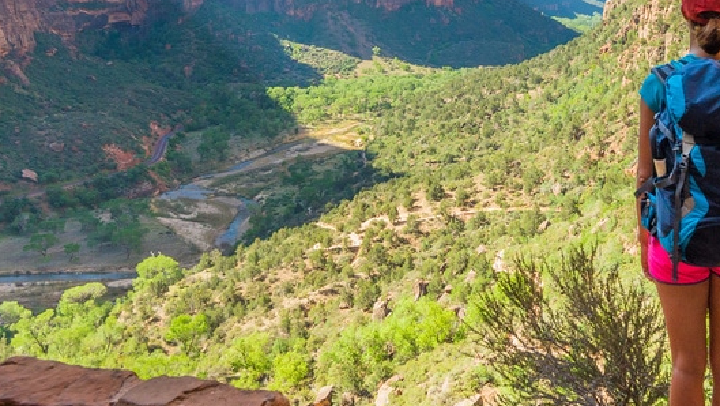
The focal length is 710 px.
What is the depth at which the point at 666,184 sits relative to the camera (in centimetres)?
270

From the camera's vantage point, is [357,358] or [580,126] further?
[580,126]

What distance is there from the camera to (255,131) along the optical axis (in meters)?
68.8

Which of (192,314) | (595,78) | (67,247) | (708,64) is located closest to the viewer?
(708,64)

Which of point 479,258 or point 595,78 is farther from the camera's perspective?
point 595,78

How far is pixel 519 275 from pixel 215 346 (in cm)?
1940

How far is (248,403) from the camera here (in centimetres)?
307

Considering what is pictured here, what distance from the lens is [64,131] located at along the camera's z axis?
58065mm

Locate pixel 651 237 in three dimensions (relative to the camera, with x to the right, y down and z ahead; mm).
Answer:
(1196, 146, 2860)

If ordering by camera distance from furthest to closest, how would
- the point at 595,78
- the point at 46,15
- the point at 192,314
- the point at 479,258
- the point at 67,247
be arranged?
the point at 46,15, the point at 67,247, the point at 595,78, the point at 192,314, the point at 479,258

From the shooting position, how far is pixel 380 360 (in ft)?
65.0

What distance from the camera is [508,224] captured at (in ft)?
85.0

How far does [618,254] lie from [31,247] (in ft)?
122

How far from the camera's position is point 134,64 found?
80.3 metres

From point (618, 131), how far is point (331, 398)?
52.5ft

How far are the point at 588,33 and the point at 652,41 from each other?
50.8ft

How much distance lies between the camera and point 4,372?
3598 millimetres

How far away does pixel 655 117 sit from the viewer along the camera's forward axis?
278 cm

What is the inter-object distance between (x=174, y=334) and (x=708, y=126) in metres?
26.5

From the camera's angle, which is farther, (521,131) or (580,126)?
(521,131)

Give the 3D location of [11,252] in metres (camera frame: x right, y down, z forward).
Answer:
(-20.91, 3.07, 42.90)

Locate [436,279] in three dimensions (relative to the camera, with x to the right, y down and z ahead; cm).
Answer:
(263, 266, 2393)

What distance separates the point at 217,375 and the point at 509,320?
622 inches
